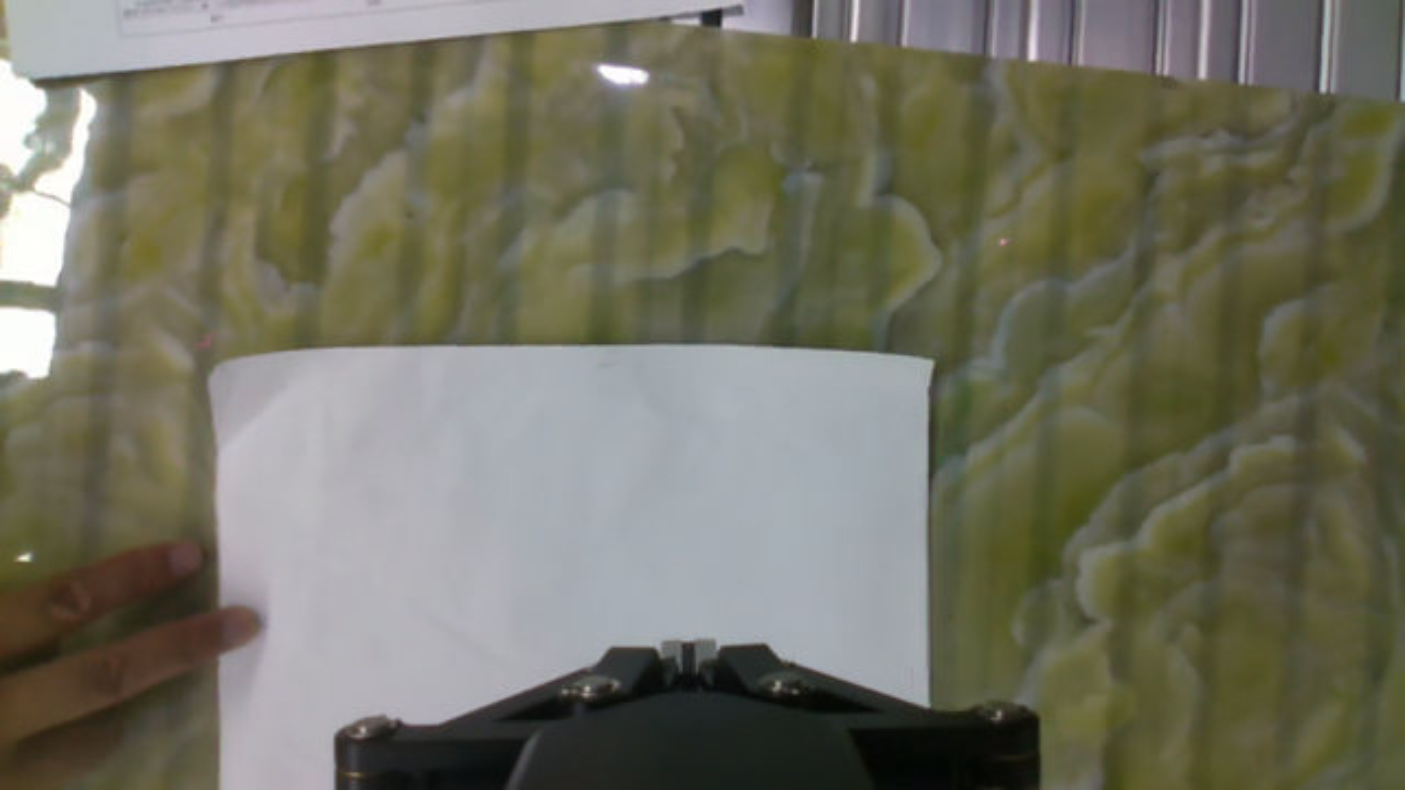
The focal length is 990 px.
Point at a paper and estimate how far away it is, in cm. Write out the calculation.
Pixel: (510, 508)
Edges: (221, 571), (925, 551)
Apparent size = √((925 - 221)² + (571 - 551)²) = 704 px
True size ≈ 29.6 cm
Distance = focal length × true size / apparent size = 990 × 29.6 / 704 = 41.6 cm
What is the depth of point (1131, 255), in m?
0.444
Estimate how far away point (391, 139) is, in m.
0.416
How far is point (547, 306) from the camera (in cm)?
42.2
